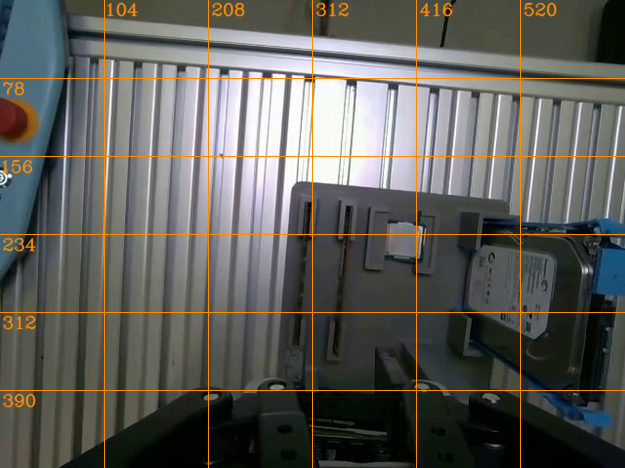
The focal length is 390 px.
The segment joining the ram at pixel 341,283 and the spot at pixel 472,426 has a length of 25.3 cm.
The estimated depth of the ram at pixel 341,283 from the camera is 35.8 cm.
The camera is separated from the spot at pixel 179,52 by 35.3 cm.
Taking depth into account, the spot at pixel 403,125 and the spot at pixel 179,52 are 21.9 cm apart.
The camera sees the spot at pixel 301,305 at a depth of 36.1 cm.
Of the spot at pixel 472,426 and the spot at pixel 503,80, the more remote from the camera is the spot at pixel 503,80.
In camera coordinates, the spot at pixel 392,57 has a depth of 35.7 cm.
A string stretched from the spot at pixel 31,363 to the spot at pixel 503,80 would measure 52.6 cm.
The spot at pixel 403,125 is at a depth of 36.3 cm.
